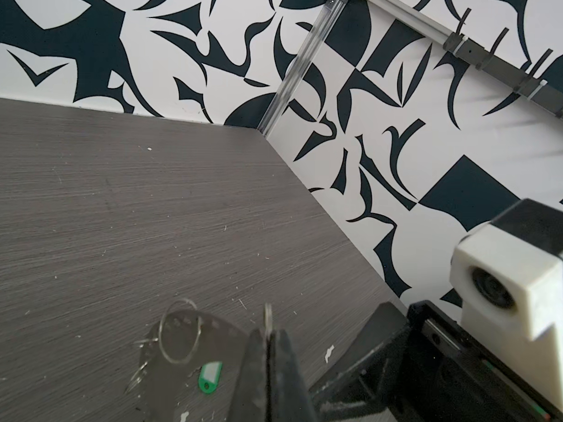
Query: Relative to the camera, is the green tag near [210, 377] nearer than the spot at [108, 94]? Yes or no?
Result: yes
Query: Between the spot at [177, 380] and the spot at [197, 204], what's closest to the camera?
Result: the spot at [177, 380]
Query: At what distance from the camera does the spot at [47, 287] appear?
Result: 33.2cm
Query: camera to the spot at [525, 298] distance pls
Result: 11.7cm
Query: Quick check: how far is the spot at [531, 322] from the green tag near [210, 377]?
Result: 33.0cm
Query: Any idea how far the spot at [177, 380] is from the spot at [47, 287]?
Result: 17.0cm
